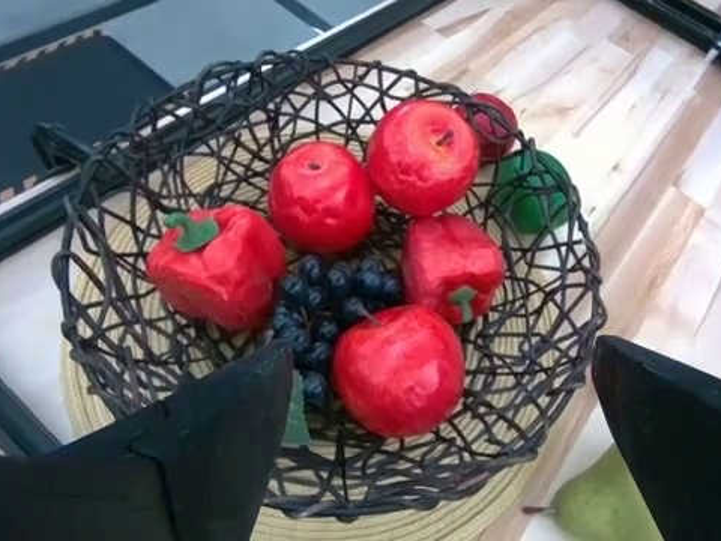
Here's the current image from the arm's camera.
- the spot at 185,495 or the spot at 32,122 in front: the spot at 185,495
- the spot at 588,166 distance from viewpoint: 50 cm
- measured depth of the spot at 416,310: 30 cm
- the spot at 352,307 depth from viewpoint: 32 cm
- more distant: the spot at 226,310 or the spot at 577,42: the spot at 577,42
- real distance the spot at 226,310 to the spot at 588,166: 40 cm
